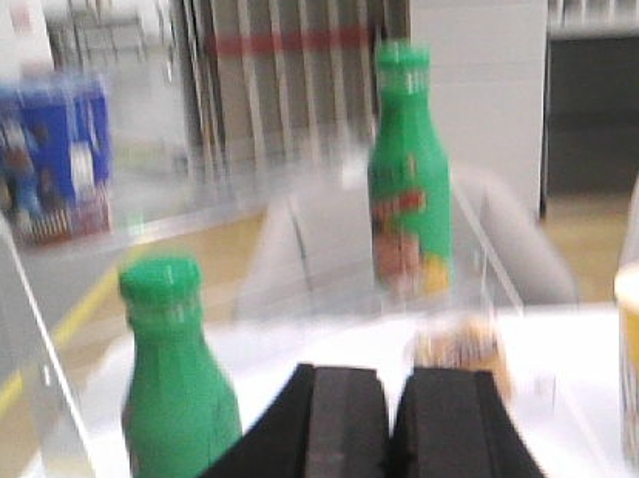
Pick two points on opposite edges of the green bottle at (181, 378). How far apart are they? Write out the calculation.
Physical span ≈ 5.0 cm
Opposite edges: (128, 388), (221, 371)
Apparent span = √((221 − 128)² + (388 − 371)²) = 95 px
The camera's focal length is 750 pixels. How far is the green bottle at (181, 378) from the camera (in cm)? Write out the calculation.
Depth = focal length × physical span / apparent span = 750 × 5.0 / 95 = 39.5 cm
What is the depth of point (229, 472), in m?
0.084
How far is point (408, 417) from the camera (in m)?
0.098
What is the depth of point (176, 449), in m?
0.417
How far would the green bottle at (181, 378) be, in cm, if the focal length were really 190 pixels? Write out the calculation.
Depth = focal length × physical span / apparent span = 190 × 5.0 / 95 = 10.0 cm
